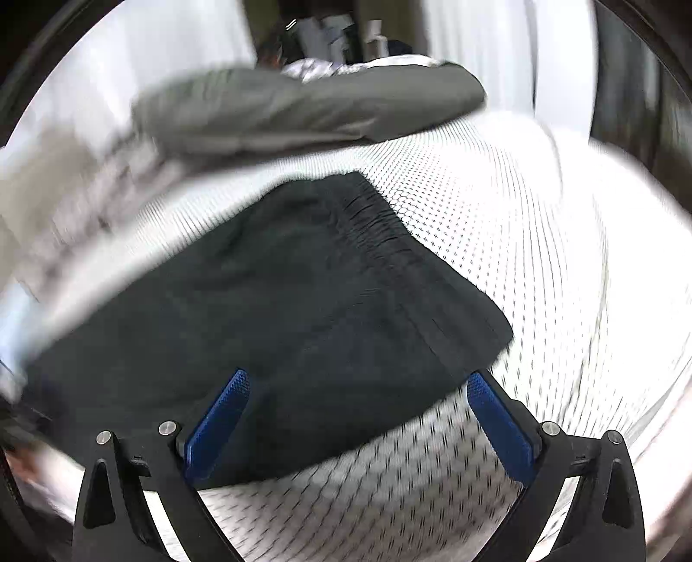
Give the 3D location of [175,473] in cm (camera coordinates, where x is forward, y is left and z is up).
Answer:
(4.5, 4.6, -4.6)

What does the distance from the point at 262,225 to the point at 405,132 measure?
343 mm

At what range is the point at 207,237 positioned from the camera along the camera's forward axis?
0.245 meters

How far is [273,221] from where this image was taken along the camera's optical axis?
0.225 m

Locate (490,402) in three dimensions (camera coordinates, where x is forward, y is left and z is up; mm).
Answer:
(83, -50, -40)

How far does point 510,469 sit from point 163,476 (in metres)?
0.099

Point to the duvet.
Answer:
(302, 108)

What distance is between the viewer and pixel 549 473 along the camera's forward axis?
42mm

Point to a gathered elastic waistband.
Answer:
[376, 224]

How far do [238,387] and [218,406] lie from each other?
0.057 feet

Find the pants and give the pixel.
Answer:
[267, 302]

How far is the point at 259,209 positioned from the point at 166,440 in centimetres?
22.4

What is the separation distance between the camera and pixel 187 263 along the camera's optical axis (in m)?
0.231

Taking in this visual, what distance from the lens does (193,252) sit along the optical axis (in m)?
0.239

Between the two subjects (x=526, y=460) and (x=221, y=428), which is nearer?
(x=526, y=460)

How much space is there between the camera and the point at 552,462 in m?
0.044

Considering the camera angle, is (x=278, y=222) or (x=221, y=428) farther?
(x=278, y=222)

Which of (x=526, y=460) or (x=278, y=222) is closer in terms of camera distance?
(x=526, y=460)

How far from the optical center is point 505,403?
77mm

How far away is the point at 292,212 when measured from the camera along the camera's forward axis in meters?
0.224
